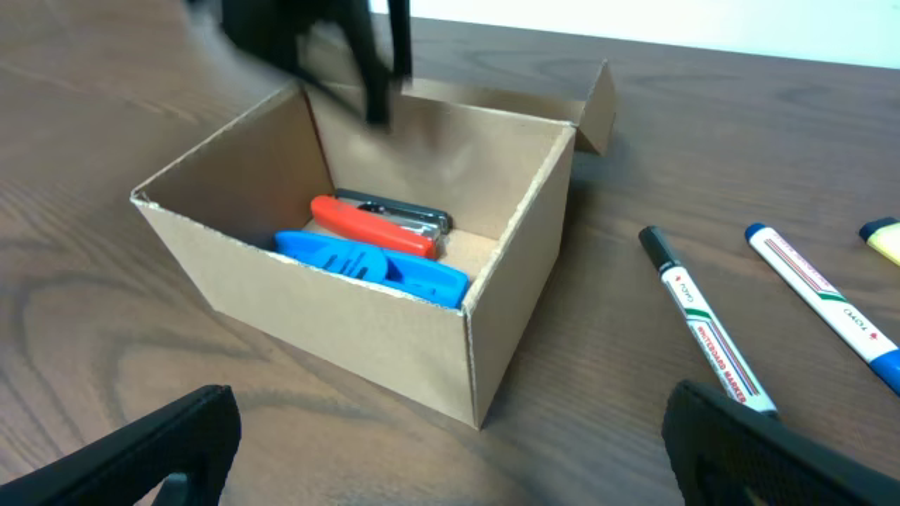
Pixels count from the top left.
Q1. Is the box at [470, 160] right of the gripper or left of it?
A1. Hmm, right.

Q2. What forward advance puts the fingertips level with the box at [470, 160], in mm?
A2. About 207 millimetres along the axis.

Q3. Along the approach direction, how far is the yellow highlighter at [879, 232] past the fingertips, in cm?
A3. Roughly 19.1 centimetres ahead of the tips.

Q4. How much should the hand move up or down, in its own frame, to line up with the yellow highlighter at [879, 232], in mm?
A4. Move the gripper 35 millimetres down.

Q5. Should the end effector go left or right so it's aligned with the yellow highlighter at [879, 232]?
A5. From what I can see, right.

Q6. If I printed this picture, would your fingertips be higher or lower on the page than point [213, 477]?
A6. The fingertips are higher in the picture.

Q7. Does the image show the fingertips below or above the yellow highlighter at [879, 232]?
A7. In the image, the fingertips are below the yellow highlighter at [879, 232].

